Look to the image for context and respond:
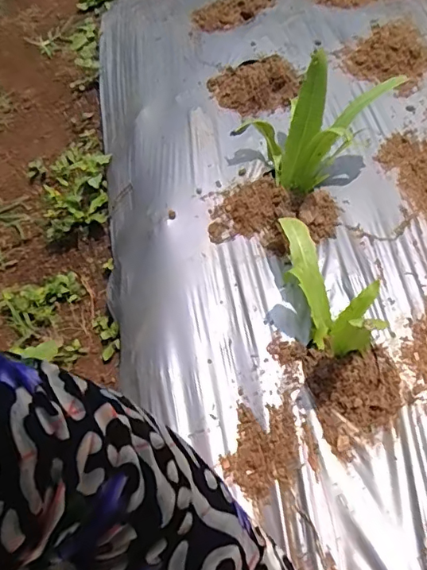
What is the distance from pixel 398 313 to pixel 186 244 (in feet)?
0.769

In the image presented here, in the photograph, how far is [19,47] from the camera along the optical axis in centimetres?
103.3

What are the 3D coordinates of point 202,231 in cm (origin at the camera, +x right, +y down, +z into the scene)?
(-1.2, -6.0, 56.4)

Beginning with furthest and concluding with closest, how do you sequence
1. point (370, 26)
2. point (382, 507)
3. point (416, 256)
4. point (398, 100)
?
1. point (370, 26)
2. point (398, 100)
3. point (416, 256)
4. point (382, 507)

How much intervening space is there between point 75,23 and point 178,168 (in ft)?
2.009

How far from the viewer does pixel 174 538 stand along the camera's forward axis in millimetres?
254

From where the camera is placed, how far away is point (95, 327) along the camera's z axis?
25.83 inches

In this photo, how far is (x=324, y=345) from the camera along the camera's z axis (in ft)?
1.581

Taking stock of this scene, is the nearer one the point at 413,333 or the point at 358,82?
the point at 413,333

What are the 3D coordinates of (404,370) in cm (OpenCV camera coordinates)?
(17.4, 7.8, 46.3)

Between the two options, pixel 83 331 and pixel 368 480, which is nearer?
pixel 368 480

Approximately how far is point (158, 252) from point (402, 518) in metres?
0.353

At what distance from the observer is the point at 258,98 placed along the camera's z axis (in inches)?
25.81

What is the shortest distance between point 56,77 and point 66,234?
0.398 meters

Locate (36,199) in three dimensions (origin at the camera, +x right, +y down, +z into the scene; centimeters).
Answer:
(-27.8, -13.5, 79.3)

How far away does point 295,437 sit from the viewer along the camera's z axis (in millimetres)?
448

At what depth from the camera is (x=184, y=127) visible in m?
0.643

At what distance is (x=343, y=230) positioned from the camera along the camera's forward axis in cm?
54.7

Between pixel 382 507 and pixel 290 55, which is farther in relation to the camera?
pixel 290 55

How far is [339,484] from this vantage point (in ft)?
1.405

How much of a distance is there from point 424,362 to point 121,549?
1.080 ft

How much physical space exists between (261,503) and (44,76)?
883mm

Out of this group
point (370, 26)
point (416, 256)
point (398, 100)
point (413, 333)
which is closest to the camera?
point (413, 333)
